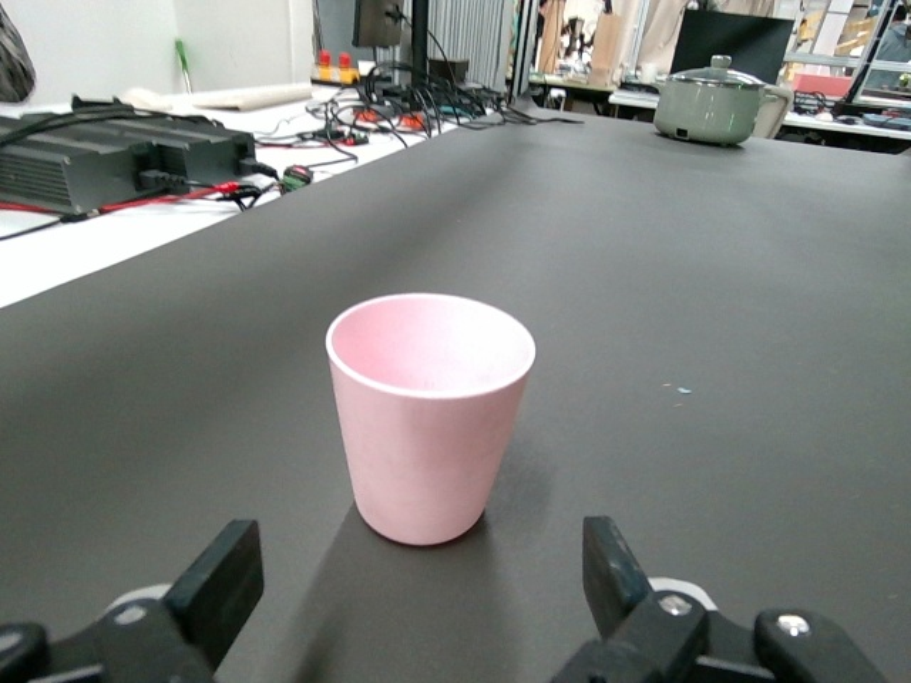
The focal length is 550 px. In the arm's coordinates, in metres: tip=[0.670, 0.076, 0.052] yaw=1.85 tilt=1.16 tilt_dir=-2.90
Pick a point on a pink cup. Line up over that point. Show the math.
Pink cup: at (429, 369)
Going straight down, the gripper lands at: (420, 643)
Offset right in the picture ≈ -0.003 m
Offset up in the picture ≈ 0.095 m
Picture right, in the arm's axes = (cos(yaw), sin(yaw)) = (cos(1.85), sin(1.85)) = (-0.276, 0.961)
Picture up, in the arm's axes = (-sin(yaw), cos(yaw)) = (-0.961, -0.276)
Move = offset right × picture right + offset up × picture up = -0.003 × (-0.276, 0.961) + 0.095 × (-0.961, -0.276) = (-0.090, -0.029) m
Goal = tip + move = (0.670, 0.076) + (-0.090, -0.029) = (0.580, 0.047) m
Length of the move = √((-0.090)² + (-0.029)²) = 0.095 m
Lined up already (within 0.02 m)? 0.095 ≥ 0.02, so no
